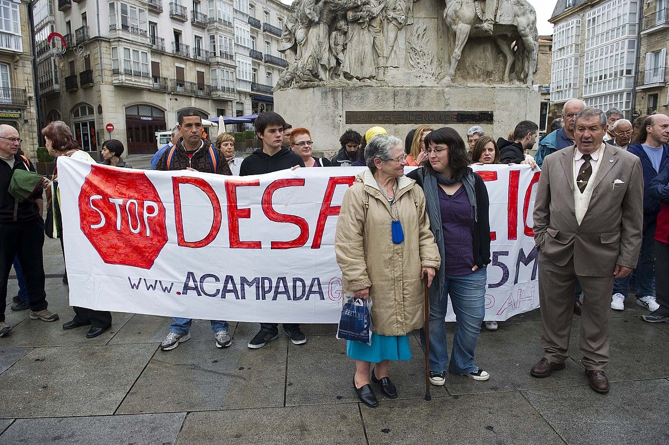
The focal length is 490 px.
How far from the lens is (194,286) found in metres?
4.51

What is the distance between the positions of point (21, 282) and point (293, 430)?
4149mm

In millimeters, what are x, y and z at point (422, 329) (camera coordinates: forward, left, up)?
(3660, -667, -808)

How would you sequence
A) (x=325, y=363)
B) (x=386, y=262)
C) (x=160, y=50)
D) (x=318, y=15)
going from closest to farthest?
(x=386, y=262) → (x=325, y=363) → (x=318, y=15) → (x=160, y=50)

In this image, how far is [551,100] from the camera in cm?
6334

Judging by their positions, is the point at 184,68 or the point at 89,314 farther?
the point at 184,68

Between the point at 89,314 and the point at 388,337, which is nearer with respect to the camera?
the point at 388,337

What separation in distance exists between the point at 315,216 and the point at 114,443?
2388mm

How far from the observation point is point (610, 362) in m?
3.98

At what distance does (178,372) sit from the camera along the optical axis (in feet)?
12.8

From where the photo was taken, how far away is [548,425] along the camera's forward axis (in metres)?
3.10

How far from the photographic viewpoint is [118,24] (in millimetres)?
41969

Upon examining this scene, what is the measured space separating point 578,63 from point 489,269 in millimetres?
62042

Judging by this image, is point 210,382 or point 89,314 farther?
point 89,314

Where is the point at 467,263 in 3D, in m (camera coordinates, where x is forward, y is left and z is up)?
(3.48, -0.95, -0.29)

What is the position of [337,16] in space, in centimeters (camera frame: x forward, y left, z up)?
(915, -5, 388)

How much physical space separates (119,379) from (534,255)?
12.9ft

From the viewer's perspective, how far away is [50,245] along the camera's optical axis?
8.73 metres

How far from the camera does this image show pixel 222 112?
5603cm

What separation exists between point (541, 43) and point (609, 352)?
74.1m

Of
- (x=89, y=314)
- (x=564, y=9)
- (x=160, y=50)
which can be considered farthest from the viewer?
(x=564, y=9)

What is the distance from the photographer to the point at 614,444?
290 cm

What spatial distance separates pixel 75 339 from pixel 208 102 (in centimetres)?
5260
